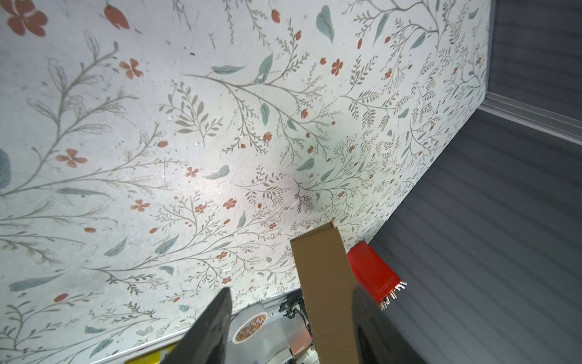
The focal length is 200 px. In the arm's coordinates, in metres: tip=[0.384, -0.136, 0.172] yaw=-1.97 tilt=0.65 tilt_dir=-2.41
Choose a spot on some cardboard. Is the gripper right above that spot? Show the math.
Cardboard: at (328, 281)
Where the gripper would land: (193, 141)
Error right in the picture: about 0.061 m
Error up in the picture: about -0.096 m
Picture right, in the arm's axes = (cos(yaw), sin(yaw)) = (cos(-1.97), sin(-1.97)) = (-0.389, -0.921)
Picture up, in the arm's axes = (-sin(yaw), cos(yaw)) = (0.921, -0.389)
Move = error right * picture right + error up * picture up = 0.061 * (-0.389, -0.921) + (-0.096) * (0.921, -0.389) = (-0.112, -0.019) m
New position = tip + move = (0.384, -0.136) + (-0.112, -0.019) = (0.272, -0.155) m
Length of the move = sqrt((-0.112)^2 + (-0.019)^2) = 0.114 m
Lined up (within 0.02 m)? 0.114 >= 0.02, so no
